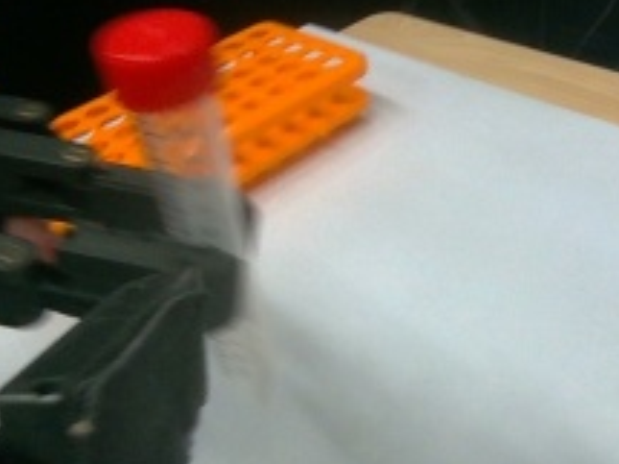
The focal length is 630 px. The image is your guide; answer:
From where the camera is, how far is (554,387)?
0.254 meters

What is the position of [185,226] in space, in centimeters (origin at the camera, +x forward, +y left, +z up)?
(14.3, 2.7, 0.1)

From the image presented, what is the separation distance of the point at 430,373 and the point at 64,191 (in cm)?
17.4

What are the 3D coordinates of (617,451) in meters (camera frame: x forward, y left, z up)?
(0.226, -0.120, -0.085)

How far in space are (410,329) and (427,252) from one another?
5.6cm

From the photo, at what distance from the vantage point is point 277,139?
0.421 meters

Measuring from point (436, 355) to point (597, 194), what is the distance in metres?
0.145

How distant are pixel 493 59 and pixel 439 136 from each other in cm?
15.6

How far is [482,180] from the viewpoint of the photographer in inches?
14.81

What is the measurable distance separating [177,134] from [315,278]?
0.724 ft

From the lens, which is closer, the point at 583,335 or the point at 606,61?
the point at 583,335

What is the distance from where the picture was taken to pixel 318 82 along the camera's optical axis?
0.417 metres

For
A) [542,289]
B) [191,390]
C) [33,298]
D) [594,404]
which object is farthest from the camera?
[542,289]

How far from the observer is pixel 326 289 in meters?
0.333

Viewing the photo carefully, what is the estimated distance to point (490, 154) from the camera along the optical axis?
1.291ft

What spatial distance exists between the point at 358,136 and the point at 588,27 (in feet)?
4.066

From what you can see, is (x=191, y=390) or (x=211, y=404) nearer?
(x=191, y=390)

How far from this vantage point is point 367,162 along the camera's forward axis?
16.35 inches

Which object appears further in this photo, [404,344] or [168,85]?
[404,344]

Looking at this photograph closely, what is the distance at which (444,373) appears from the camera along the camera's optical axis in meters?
0.274

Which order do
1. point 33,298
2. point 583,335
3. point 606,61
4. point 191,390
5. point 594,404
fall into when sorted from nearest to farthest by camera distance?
1. point 191,390
2. point 33,298
3. point 594,404
4. point 583,335
5. point 606,61

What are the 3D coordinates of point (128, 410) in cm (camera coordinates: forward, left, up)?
(6.9, 1.9, -1.9)

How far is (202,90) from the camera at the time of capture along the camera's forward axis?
12.4 cm
